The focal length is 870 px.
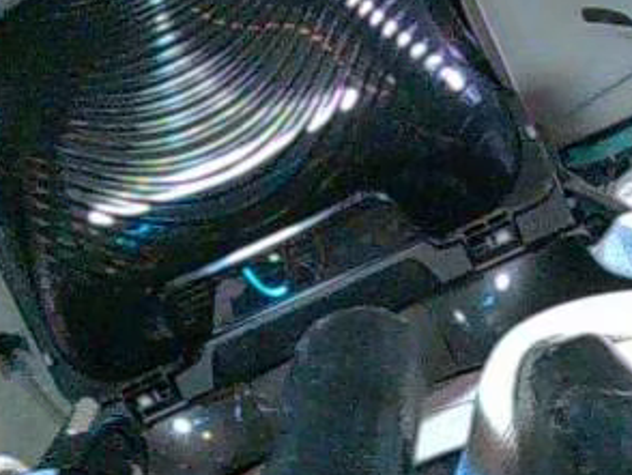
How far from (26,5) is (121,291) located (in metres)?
0.230

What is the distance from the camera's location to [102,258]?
0.712 meters

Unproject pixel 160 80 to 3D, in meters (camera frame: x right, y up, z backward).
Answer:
(-0.118, 0.119, -0.693)

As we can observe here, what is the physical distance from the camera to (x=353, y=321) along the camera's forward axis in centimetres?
9.7

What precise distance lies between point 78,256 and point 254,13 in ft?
0.774

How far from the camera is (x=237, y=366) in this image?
713 mm

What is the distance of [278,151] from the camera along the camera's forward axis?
2.241 ft

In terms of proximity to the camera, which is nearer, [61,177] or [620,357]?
[620,357]

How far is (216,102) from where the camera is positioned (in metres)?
0.687

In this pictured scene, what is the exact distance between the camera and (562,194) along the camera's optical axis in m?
0.625

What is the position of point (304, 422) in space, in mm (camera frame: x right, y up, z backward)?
(-1, -16, -75)

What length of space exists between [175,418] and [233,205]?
0.578 feet

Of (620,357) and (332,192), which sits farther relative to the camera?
(332,192)

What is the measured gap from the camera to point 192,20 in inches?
27.02

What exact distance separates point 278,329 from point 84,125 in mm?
220

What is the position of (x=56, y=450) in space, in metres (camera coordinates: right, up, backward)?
(-0.043, -0.036, -0.148)

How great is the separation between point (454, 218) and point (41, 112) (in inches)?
13.62

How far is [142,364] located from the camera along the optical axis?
720 mm

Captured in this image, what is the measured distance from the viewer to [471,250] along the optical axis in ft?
2.118

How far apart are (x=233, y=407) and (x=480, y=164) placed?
0.276 meters
